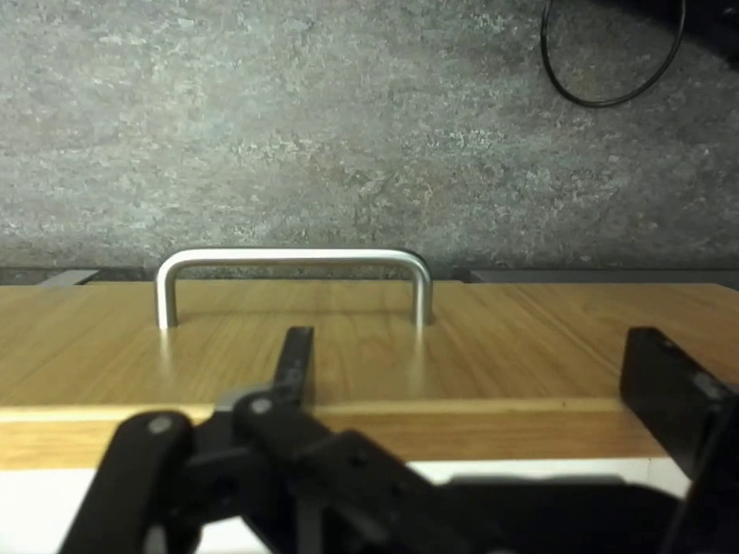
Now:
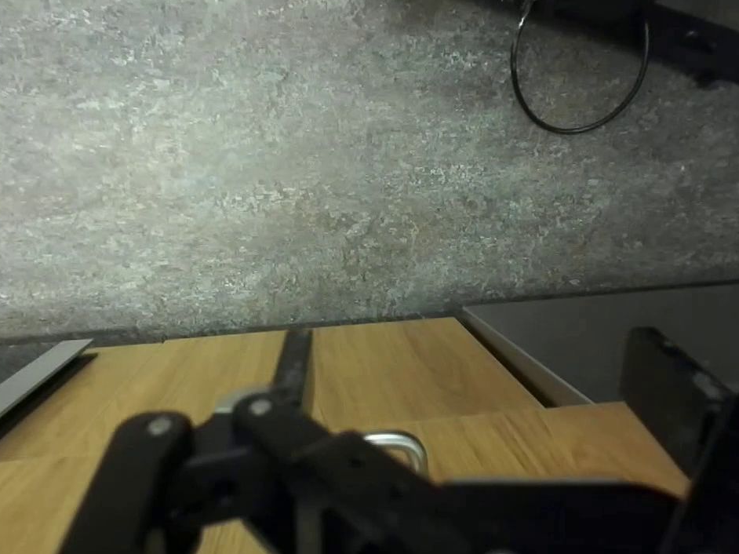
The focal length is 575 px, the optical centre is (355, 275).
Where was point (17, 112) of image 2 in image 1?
[39, 41]
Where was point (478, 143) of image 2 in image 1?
[500, 109]
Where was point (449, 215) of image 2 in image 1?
[465, 180]
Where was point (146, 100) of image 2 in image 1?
[168, 38]
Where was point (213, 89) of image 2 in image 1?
[237, 33]
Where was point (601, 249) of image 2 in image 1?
[615, 228]
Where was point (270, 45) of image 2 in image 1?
out of view
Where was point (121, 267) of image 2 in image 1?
[132, 206]
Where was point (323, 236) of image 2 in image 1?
[336, 191]
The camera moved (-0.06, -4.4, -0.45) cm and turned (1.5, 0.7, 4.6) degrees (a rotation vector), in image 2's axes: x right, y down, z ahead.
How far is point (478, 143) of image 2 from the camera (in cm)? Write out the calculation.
Match in image 1: (500, 109)
Lens distortion: small
With the camera's turn undone = (500, 109) rotated by (-1.5, -0.7, -4.6) degrees = (478, 115)
Shift in y = 115 − 143 = -28 px
Pixels from centre = 115 − 275 = -160 px
Depth = (focal length × move down − pixels from centre × move ahead) / shift = (575 × (-4.4) − (-160) × (-0.45)) / (-28) = (-2530 − 72) / (-28) = -2602 / (-28) = 92.9 cm
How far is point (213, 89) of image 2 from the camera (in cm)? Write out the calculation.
Match in image 1: (237, 33)
Lens distortion: small
With the camera's turn undone = (237, 33) rotated by (-1.5, -0.7, -4.6) degrees = (213, 60)
Shift in y = 60 − 89 = -29 px
Pixels from centre = 60 − 275 = -215 px
Depth = (focal length × move down − pixels from centre × move ahead) / shift = (575 × (-4.4) − (-215) × (-0.45)) / (-29) = (-2530 − 96.75) / (-29) = -2626.75 / (-29) = 90.6 cm
